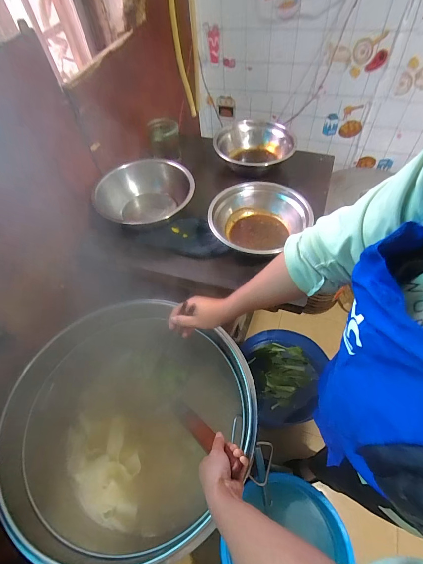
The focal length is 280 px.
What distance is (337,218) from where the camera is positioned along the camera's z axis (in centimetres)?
37.2

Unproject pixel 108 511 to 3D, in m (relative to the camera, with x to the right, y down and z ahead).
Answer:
(-0.247, 0.557, 0.619)

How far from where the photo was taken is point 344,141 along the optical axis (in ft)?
4.45

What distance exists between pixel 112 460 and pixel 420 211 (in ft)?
2.67

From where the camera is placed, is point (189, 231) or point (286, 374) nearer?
point (189, 231)

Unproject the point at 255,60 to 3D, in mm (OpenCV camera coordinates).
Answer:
(186, -894, 1264)

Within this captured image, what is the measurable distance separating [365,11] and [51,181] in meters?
1.13

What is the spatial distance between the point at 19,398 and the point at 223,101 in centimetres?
146.4

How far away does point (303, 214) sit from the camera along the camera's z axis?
67.7 centimetres

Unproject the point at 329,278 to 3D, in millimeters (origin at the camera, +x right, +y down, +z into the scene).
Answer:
(168, -1, 395)

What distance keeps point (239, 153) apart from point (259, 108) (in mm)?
561

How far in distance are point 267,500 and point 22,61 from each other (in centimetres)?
131.2

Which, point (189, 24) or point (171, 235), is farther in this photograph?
point (189, 24)

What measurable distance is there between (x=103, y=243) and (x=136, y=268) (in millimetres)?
114

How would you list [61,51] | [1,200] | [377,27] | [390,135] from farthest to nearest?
[390,135]
[61,51]
[377,27]
[1,200]

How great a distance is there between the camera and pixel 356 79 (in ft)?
3.83

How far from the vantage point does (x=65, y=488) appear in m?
0.63

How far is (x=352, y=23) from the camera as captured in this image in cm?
104.4

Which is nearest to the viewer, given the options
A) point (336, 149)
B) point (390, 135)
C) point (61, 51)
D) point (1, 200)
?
point (1, 200)

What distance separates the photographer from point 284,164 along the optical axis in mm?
912

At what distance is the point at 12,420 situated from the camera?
0.66 metres

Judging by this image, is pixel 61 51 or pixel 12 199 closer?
pixel 12 199

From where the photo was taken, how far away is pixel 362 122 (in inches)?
49.78
